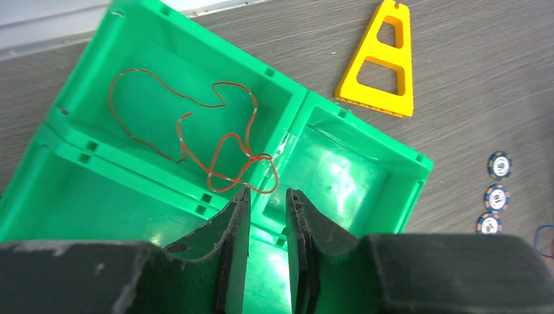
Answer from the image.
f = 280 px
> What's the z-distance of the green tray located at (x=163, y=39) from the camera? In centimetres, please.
25.2 cm
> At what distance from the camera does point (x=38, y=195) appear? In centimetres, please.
23.3 cm
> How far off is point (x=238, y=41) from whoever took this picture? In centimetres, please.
29.8 cm
